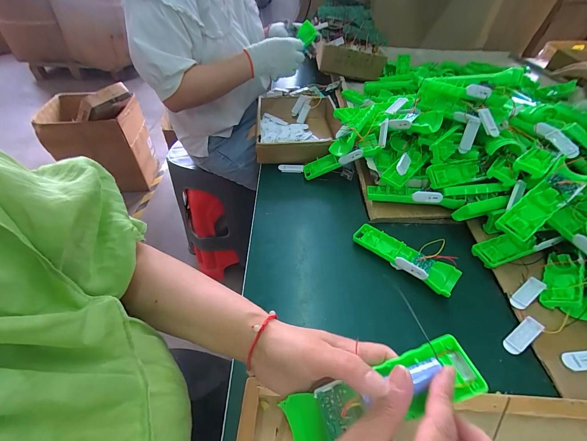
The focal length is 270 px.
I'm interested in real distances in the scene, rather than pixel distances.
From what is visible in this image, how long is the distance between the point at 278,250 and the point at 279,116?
1.530 feet

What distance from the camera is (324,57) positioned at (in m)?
0.935

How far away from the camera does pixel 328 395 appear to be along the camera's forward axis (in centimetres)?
23.3

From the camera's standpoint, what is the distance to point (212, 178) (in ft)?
3.049

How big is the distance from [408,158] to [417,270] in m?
0.226

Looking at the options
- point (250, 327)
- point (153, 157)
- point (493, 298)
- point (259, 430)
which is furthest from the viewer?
point (153, 157)

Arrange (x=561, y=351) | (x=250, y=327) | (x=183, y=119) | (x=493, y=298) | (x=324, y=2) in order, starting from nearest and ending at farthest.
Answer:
(x=250, y=327), (x=561, y=351), (x=493, y=298), (x=183, y=119), (x=324, y=2)

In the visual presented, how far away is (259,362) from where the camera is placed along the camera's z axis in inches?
9.54

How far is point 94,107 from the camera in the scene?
55.40 inches

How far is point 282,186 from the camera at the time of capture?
1.901ft

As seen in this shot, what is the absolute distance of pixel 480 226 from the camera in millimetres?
491

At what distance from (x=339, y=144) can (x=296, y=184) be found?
0.409 feet

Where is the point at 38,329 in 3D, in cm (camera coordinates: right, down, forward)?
(-14.0, 6.0, 14.8)

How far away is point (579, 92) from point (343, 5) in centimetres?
90.6

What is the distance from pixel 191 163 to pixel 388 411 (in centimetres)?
93.2

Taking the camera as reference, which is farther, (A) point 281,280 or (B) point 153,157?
(B) point 153,157

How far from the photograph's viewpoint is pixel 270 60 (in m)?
0.679

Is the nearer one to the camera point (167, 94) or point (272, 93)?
point (167, 94)

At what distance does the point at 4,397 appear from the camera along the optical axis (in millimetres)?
130

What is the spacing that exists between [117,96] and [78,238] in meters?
1.663

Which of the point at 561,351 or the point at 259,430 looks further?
the point at 561,351

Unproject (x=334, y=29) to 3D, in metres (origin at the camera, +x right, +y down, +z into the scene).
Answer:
(0.162, -0.761, 1.078)

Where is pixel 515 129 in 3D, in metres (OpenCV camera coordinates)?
(0.452, -0.186, 0.549)
